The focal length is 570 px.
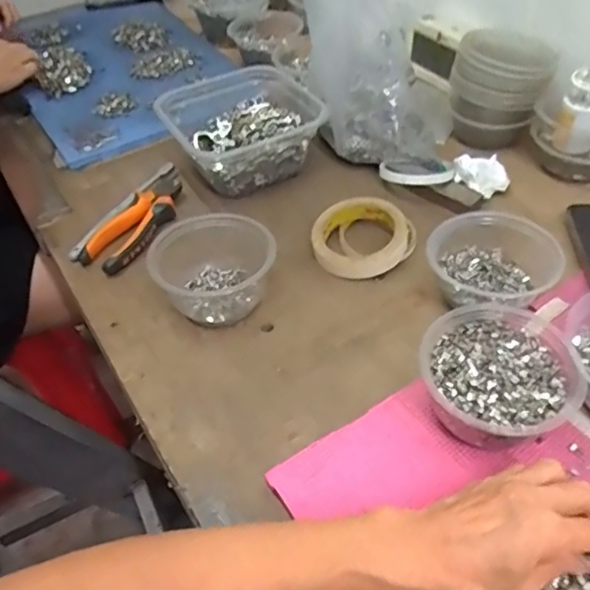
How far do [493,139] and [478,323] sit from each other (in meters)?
0.36

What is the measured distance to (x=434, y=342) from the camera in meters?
0.43

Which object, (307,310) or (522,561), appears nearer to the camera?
(522,561)

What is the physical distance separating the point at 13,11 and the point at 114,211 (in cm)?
55.3

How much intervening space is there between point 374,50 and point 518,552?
1.922ft

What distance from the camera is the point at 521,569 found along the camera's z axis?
309mm

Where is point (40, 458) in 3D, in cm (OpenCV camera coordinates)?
(-38.4, 24.7, 86.0)

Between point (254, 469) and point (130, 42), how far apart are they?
776 mm

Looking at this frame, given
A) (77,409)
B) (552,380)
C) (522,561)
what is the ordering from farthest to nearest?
(77,409) > (552,380) > (522,561)

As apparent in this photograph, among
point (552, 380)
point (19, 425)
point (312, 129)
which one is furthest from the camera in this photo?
point (19, 425)

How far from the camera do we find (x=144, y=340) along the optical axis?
1.740 ft

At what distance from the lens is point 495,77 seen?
66.5 centimetres

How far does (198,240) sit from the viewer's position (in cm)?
55.9

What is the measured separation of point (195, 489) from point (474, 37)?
583mm

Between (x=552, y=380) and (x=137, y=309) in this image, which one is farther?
(x=137, y=309)

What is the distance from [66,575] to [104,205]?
1.582 feet

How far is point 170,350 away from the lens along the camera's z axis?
524mm

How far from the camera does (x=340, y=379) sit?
0.49m

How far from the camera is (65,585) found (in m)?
0.30

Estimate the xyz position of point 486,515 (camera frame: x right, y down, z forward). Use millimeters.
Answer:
(113, 130, 326)

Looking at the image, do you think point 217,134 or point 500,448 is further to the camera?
point 217,134

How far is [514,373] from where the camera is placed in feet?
1.34

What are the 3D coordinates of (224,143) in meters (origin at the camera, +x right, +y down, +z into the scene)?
(-0.082, -0.177, 0.671)
